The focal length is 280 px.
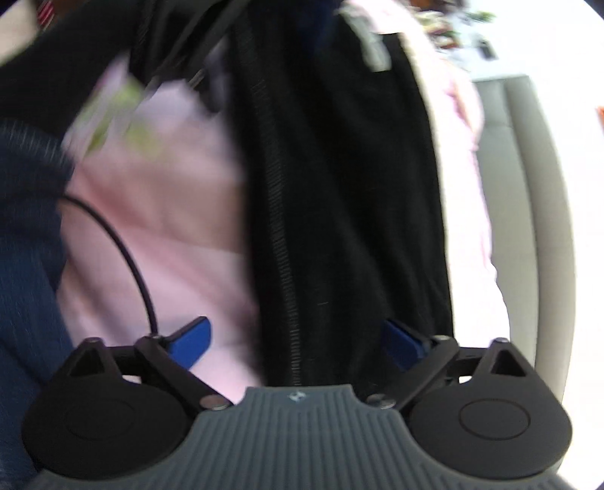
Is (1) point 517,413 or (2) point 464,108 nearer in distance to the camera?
(1) point 517,413

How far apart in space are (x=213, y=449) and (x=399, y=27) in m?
0.848

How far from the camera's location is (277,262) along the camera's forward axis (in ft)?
0.485

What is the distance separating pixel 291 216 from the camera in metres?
0.158

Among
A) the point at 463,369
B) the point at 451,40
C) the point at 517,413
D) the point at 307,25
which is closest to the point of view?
the point at 517,413

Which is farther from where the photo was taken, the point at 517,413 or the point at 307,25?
the point at 307,25

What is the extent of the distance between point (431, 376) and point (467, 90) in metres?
1.193

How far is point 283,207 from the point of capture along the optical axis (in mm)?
155

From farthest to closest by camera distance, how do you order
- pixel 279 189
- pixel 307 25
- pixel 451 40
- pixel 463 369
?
1. pixel 451 40
2. pixel 307 25
3. pixel 279 189
4. pixel 463 369

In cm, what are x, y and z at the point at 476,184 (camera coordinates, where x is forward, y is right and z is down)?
(82.9, 60.9, -24.4)

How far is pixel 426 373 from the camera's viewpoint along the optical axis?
6.8cm

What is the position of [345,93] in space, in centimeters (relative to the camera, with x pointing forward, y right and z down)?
(22.1, 4.0, -14.4)

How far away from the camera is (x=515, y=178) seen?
3.336 ft

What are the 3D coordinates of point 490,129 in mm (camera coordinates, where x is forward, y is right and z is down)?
(1073, 940, -622)

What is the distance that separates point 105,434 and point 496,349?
0.360 ft

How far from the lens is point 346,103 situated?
0.711ft

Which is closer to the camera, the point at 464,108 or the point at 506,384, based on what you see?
the point at 506,384

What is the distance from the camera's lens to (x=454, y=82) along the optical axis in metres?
0.829

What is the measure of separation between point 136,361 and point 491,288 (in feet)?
3.404

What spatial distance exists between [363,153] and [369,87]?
100mm

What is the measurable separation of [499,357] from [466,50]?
6.869 ft

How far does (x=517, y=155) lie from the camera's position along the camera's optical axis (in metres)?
1.016

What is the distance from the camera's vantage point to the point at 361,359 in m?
0.190
